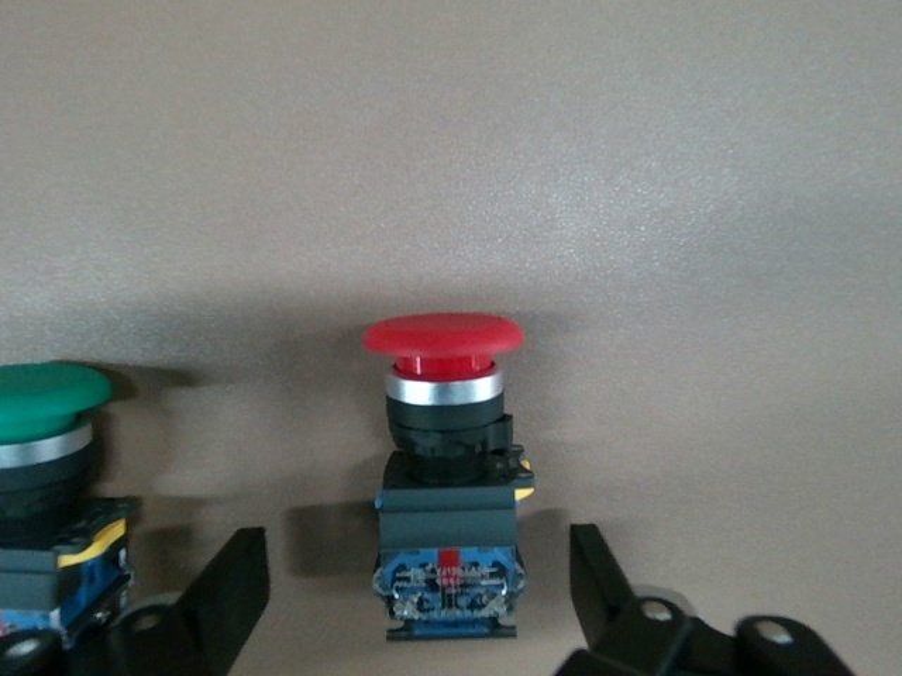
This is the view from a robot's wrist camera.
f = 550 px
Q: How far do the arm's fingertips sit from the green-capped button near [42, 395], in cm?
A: about 10.5 cm
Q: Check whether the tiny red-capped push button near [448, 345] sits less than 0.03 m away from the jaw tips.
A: nope
